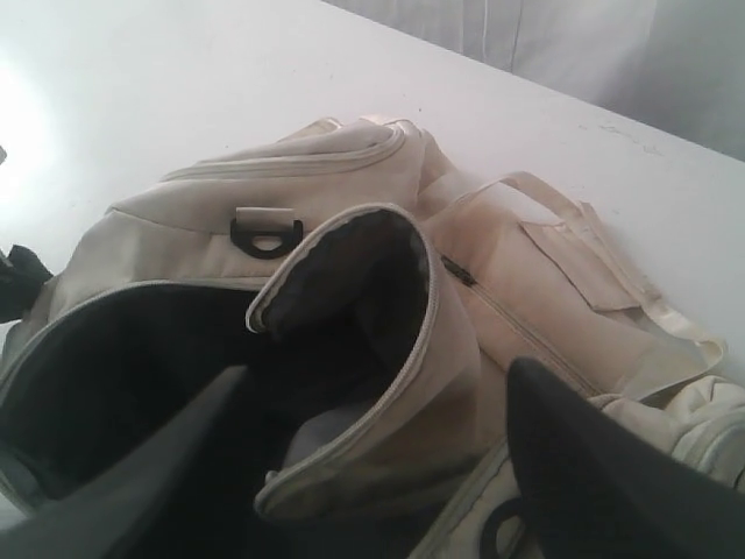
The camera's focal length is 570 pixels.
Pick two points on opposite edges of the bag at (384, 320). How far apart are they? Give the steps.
Physical size ≈ 48.0 cm
Edge pixels: (23, 320), (686, 320)
Size in pixels = 686 - 23 = 663 px
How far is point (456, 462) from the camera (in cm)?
34.9
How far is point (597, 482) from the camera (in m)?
0.076
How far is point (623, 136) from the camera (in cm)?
61.3
